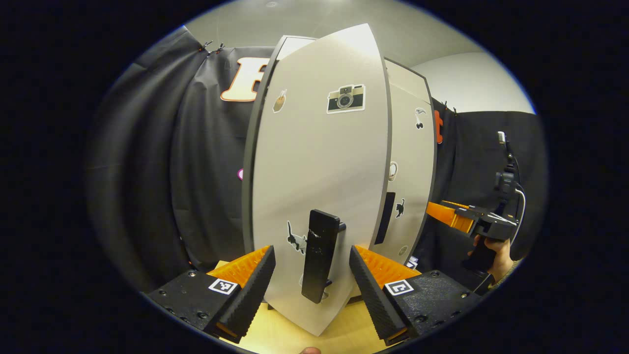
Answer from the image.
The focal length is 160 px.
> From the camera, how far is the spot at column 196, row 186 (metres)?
About 0.511 metres.
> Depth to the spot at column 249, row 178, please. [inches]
About 10.9 inches.
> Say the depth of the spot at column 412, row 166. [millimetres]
About 339 millimetres.
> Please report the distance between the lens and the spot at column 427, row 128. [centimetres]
About 34.2 centimetres.
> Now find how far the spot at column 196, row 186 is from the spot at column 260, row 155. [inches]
About 18.2 inches.
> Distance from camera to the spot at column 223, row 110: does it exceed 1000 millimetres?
No.
